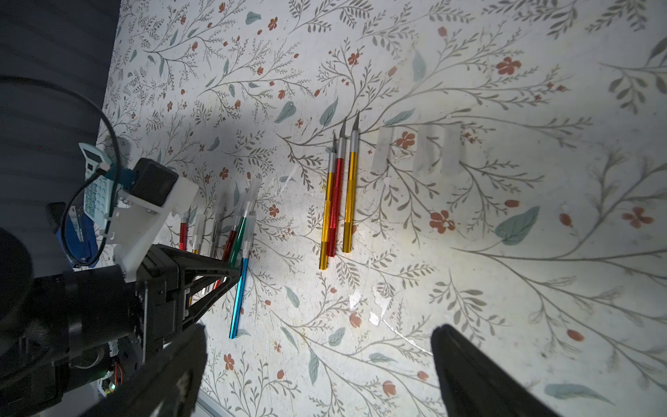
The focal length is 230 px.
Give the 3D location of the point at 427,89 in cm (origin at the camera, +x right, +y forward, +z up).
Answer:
(9.6, 21.3, 9.8)

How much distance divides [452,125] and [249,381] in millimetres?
330

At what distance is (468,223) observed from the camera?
18.7 centimetres

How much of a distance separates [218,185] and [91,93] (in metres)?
0.53

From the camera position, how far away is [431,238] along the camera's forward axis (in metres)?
0.20

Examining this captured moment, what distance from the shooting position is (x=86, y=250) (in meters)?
0.49

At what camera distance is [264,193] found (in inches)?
11.50

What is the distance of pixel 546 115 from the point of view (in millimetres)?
171

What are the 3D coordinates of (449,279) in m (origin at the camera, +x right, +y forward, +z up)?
(0.103, 0.190, -0.057)

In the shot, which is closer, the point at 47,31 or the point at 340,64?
the point at 340,64

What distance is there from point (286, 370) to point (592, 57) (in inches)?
14.12

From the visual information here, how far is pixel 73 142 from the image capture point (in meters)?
0.55

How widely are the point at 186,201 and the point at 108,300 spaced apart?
0.09 metres

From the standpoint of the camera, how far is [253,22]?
33.4cm

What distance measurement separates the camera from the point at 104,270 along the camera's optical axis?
19.1 cm

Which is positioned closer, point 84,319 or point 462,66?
point 84,319

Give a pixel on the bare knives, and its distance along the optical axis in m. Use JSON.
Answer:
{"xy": [337, 202], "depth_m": 0.237}

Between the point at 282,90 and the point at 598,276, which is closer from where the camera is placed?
the point at 598,276
